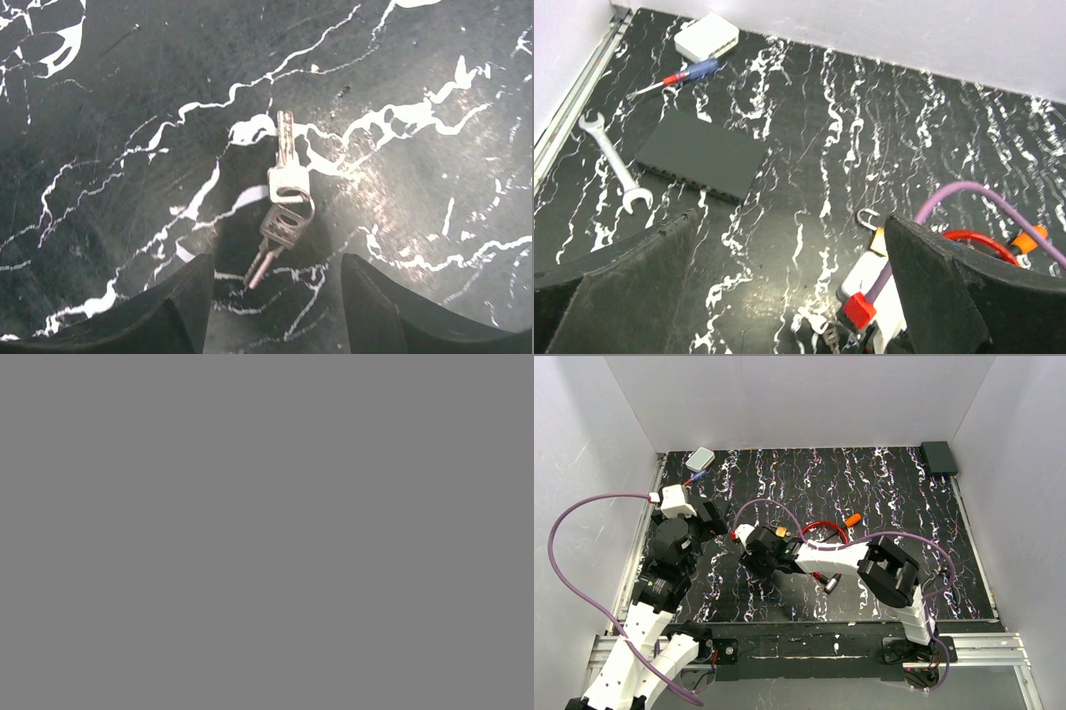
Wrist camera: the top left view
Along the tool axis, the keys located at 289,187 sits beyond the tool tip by 1.4 inches.
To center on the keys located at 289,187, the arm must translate right.
